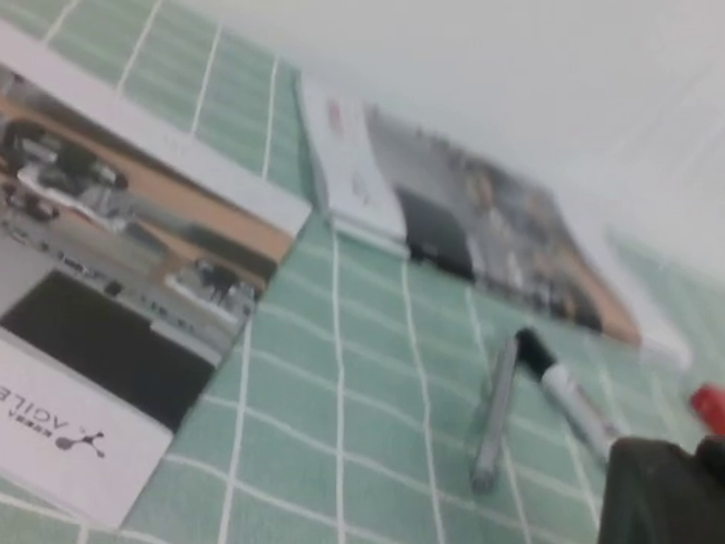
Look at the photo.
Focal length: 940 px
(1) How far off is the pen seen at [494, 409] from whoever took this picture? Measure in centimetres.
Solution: The pen seen at [494, 409] sits about 49.6 centimetres away.
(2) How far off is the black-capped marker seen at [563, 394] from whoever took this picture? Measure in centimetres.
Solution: The black-capped marker seen at [563, 394] sits about 54.1 centimetres away.
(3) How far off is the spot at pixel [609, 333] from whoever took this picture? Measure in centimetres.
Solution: The spot at pixel [609, 333] sits about 64.6 centimetres away.
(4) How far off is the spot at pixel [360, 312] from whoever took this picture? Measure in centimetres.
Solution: The spot at pixel [360, 312] sits about 50.3 centimetres away.
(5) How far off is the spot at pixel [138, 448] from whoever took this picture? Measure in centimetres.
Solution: The spot at pixel [138, 448] sits about 33.8 centimetres away.
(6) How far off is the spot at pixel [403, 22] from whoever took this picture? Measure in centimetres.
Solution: The spot at pixel [403, 22] sits about 75.5 centimetres away.
